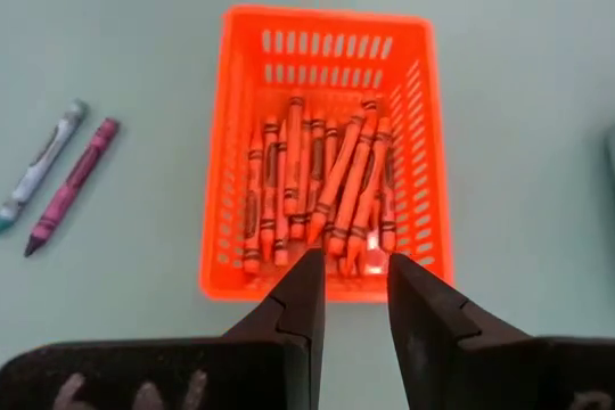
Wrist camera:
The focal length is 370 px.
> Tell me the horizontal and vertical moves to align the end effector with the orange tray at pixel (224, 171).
left 6.1cm and up 0.8cm
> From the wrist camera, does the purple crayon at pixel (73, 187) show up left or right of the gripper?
left
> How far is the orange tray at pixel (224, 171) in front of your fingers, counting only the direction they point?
8.4cm
